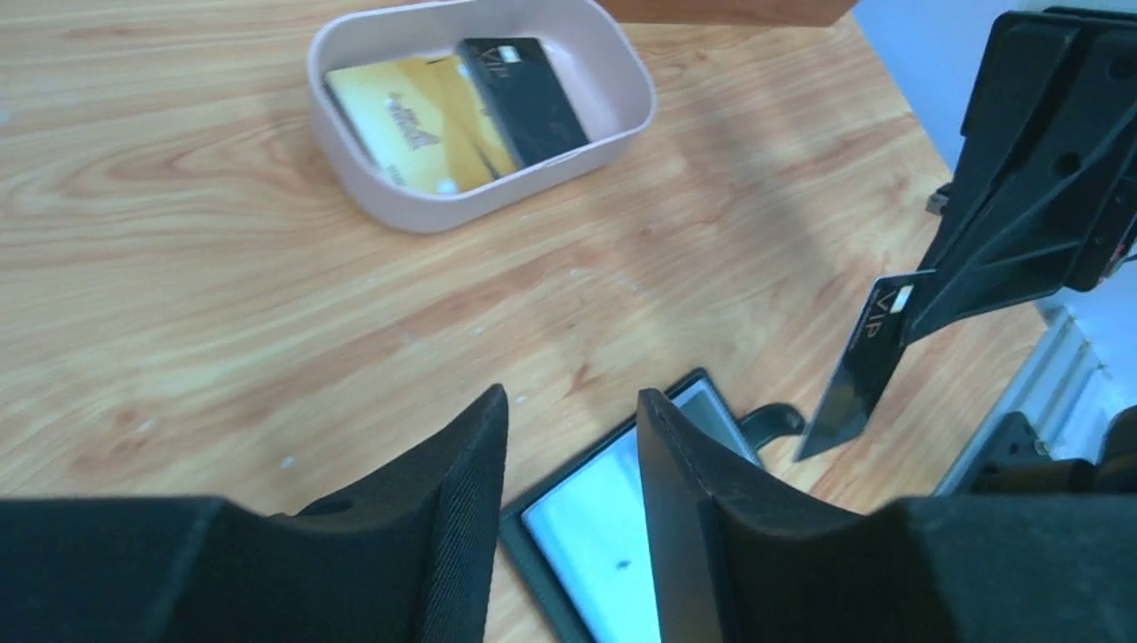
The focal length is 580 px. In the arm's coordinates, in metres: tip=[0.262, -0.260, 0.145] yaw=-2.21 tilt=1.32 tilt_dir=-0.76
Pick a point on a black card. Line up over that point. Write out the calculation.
Black card: pixel (507, 60)
Going straight down, the gripper lands at: (444, 476)
Gap right in the image ≈ 0.002 m
Gap up in the image ≈ 0.235 m
Image right, in the arm's axes = (cos(yaw), sin(yaw)) = (cos(-2.21), sin(-2.21)) = (-0.597, -0.803)
Image up, in the arm's axes = (-sin(yaw), cos(yaw)) = (0.803, -0.597)
Move = gap right × image right + gap up × image up = 0.002 × (-0.597, -0.803) + 0.235 × (0.803, -0.597) = (0.188, -0.142) m
New position = tip + move = (0.262, -0.260) + (0.188, -0.142) = (0.450, -0.402) m
Distance to move = √(0.188² + (-0.142)²) = 0.236 m
Lined up before moving (within 0.02 m)? 0.236 ≥ 0.02, so no
